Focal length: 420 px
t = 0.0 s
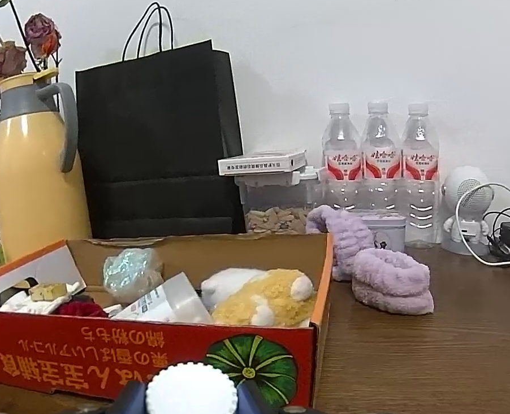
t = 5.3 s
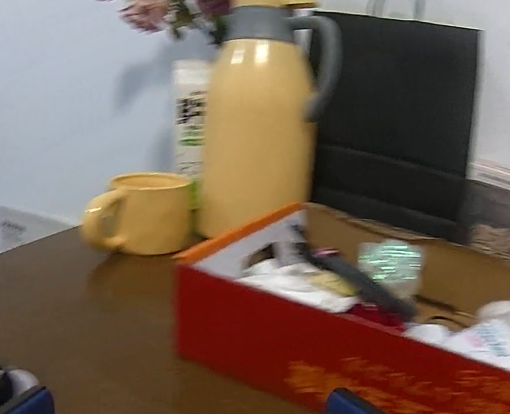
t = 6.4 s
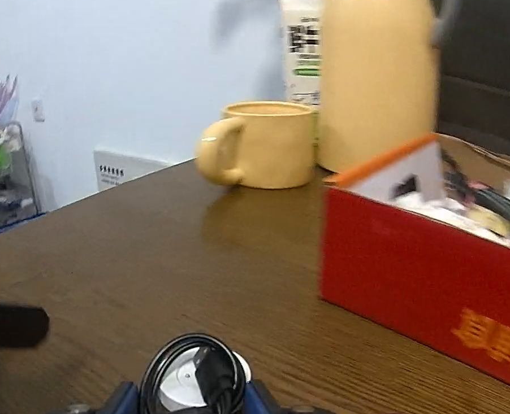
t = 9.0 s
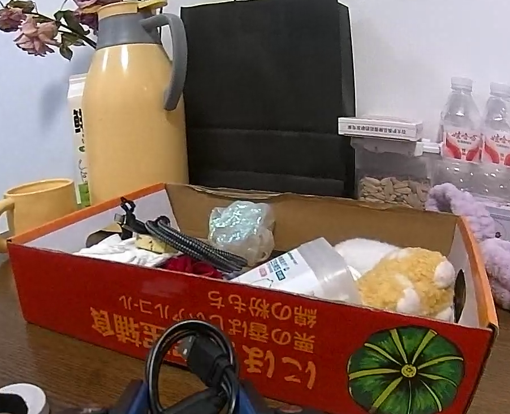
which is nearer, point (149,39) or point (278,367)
Point (278,367).
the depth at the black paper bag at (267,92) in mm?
Approx. 597 mm.
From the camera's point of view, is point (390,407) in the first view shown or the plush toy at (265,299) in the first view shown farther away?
The plush toy at (265,299) in the first view shown.
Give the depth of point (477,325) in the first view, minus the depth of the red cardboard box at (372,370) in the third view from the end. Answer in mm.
152 mm.
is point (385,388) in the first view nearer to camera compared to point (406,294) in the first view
Yes.
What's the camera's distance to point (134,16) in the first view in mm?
Approx. 722 mm.
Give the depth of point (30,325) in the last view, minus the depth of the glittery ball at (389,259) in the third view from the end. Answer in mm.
-79 mm.
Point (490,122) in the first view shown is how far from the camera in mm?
Approx. 635 mm.
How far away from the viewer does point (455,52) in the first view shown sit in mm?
Approx. 628 mm.
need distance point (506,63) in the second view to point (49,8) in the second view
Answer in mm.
Approx. 1046 mm.
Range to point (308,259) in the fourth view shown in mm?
Approx. 255 mm.
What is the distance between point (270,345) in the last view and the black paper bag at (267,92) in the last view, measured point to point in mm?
Approx. 452 mm.
